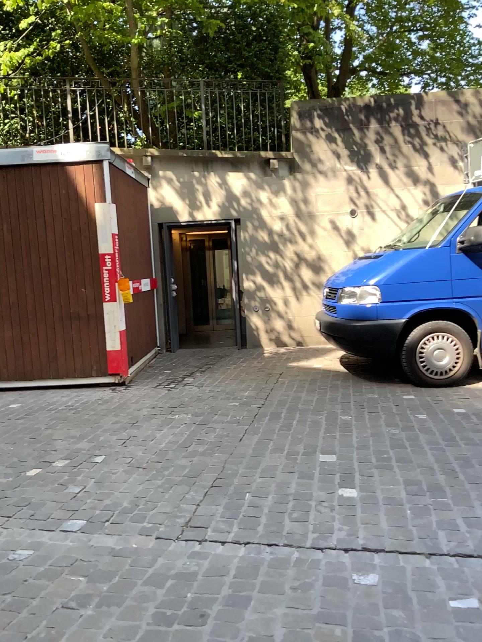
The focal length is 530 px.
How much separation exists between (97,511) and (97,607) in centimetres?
86

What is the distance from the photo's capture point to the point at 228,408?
4.44 metres

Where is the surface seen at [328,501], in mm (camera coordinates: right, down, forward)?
(434, 913, 2662)

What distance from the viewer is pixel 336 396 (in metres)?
4.66

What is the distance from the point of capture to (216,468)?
10.4ft

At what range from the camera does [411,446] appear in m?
3.36

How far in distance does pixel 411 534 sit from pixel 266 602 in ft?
2.63

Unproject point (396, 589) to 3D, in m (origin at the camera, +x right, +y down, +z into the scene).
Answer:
(0.55, 0.97, 1.91)

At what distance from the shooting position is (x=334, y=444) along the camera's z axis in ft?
11.4

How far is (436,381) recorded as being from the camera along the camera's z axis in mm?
4918

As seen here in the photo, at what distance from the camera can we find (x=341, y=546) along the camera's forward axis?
2.23 m

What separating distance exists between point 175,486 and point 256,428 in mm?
1065

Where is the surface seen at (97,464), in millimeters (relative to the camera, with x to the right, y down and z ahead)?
(-901, 907, 3330)

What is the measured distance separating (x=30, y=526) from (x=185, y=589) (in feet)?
3.34

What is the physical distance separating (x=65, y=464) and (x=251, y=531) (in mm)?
1507

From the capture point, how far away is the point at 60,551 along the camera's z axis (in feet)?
7.52

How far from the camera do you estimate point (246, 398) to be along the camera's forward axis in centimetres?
472
